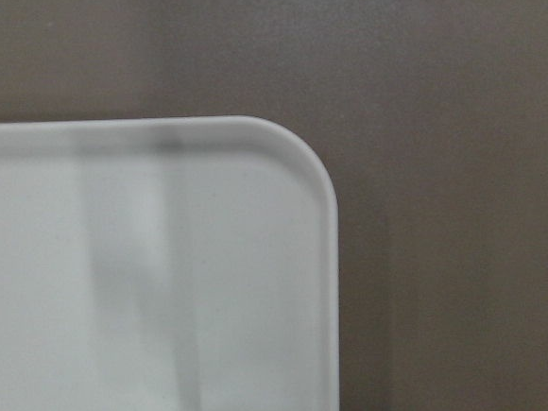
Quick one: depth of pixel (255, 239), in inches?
about 6.2 in
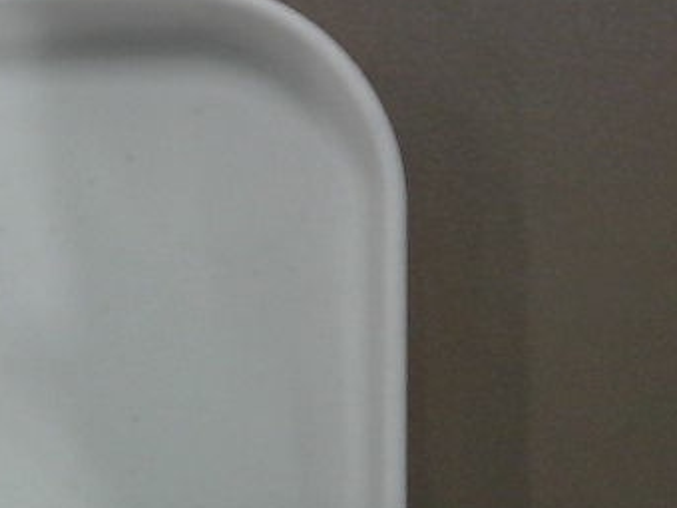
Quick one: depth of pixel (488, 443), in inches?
about 6.0 in
